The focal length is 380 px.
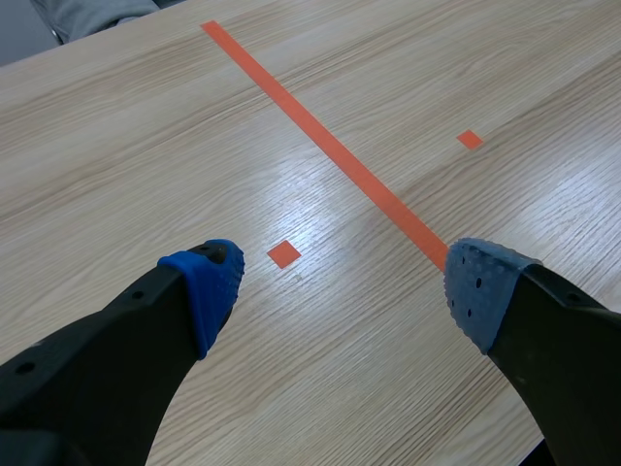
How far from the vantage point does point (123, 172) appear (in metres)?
0.342

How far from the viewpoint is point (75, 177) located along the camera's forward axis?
34.1 centimetres

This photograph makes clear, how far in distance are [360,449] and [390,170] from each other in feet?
0.727

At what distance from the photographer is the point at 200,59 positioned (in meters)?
0.413

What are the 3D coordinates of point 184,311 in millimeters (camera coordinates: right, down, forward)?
(-33, 18, 98)

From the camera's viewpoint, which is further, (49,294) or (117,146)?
(117,146)

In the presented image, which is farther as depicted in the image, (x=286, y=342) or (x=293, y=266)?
(x=293, y=266)

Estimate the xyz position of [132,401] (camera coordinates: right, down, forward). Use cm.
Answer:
(-3.9, 3.4, 8.0)

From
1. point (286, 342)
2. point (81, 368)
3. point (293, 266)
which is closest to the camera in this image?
point (81, 368)

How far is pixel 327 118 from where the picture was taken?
0.369m

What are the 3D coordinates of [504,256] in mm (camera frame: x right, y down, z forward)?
(50, 4, 100)

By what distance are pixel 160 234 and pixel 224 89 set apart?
0.172m

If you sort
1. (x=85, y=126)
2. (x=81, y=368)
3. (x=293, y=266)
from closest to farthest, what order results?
(x=81, y=368) → (x=293, y=266) → (x=85, y=126)

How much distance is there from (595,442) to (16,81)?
537 millimetres

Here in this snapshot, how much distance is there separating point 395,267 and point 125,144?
27.3 centimetres

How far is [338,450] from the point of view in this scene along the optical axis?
237 millimetres

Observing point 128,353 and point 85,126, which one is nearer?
point 128,353

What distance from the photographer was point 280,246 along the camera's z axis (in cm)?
30.5

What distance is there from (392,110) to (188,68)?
0.222 meters

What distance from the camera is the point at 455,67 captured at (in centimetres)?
40.2

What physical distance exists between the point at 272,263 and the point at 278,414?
0.355 ft

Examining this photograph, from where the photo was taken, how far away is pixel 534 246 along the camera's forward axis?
0.302m

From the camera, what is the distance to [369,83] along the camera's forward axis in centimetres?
39.1
